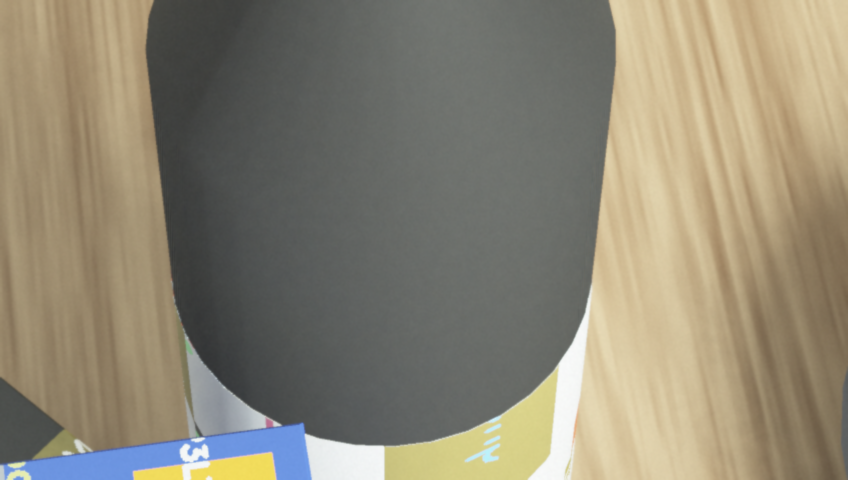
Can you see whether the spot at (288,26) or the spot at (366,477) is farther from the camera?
spot at (366,477)
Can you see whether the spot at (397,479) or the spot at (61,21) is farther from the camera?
spot at (61,21)
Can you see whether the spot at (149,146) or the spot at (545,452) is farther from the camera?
spot at (149,146)
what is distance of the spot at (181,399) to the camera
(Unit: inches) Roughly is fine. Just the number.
30
